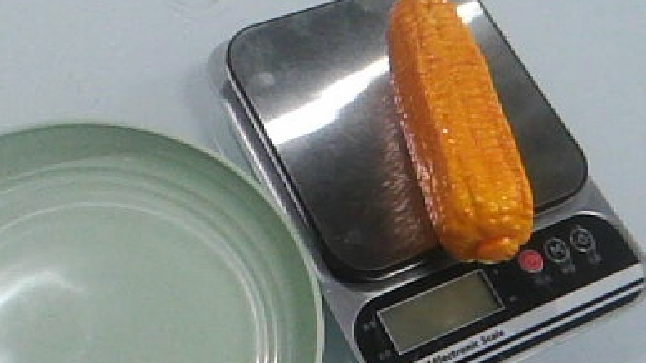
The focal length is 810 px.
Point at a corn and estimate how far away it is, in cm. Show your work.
Location: (454, 121)
Edge pixels: (406, 141), (503, 110)
Size in the image = √((503 - 406)² + (141 - 110)²) = 102 px
Real size ≈ 4.3 cm
Distance = focal length × real size / size in the image = 810 × 4.3 / 102 = 34.1 cm
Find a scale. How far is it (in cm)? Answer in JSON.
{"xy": [432, 320], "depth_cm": 35.1}
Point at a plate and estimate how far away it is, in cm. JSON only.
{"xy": [85, 254], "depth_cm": 36.0}
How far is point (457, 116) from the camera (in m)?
0.33
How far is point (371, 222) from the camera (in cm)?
35.1
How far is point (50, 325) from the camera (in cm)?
34.5
